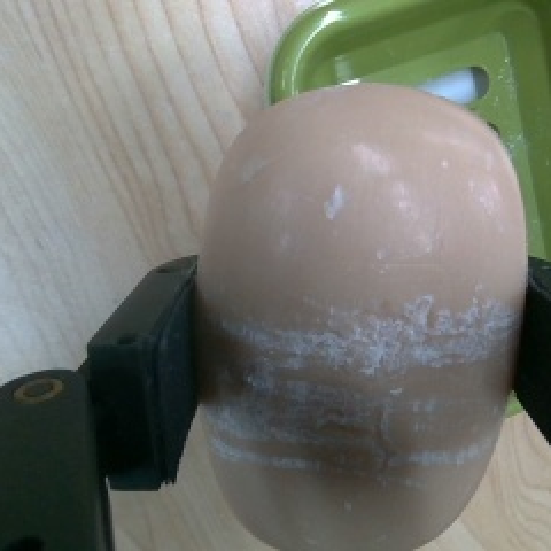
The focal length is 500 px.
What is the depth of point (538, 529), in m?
0.224
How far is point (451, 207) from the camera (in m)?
0.072
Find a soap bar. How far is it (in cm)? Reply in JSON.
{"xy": [361, 292], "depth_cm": 7.0}
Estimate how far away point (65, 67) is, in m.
0.143
